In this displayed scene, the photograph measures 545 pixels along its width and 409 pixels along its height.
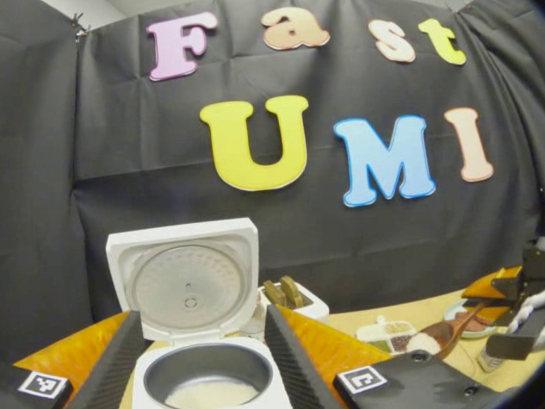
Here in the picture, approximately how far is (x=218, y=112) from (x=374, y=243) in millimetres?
744

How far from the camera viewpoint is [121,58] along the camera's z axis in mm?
853

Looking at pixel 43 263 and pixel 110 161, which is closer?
pixel 43 263

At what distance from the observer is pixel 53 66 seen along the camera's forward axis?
694 millimetres

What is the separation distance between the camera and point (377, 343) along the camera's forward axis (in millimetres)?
612

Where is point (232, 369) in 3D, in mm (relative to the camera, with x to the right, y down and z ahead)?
(-59, 408, 494)

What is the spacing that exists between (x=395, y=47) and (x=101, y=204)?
1.38 meters

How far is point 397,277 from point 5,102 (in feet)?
5.05

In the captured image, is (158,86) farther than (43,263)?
Yes

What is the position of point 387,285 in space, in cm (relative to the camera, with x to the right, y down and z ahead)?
(45.2, 34.2, 94.4)

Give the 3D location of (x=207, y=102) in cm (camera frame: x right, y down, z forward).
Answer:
(-21.3, -40.7, 87.5)

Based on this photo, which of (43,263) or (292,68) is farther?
(292,68)

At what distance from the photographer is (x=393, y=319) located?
758 mm

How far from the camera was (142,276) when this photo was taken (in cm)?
41.1

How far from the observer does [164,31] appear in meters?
0.86

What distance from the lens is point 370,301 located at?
95.0cm

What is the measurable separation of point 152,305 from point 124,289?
0.07 m

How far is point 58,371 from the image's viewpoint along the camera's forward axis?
0.205ft

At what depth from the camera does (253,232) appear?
45.9 centimetres

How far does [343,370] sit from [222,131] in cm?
87.6

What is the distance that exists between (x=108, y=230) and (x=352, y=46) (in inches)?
48.54
